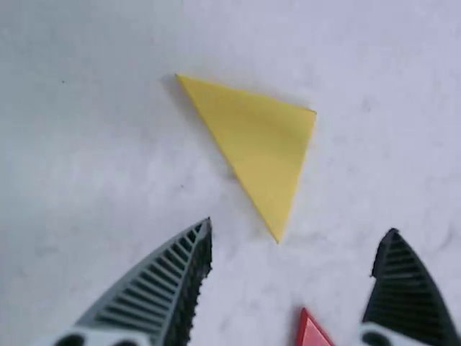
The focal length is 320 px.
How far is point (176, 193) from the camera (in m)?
0.164
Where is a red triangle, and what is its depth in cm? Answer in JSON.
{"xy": [311, 331], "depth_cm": 17.4}
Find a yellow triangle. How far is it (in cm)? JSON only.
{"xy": [252, 148], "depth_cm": 16.2}
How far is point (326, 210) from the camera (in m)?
0.171
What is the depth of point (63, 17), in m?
0.146
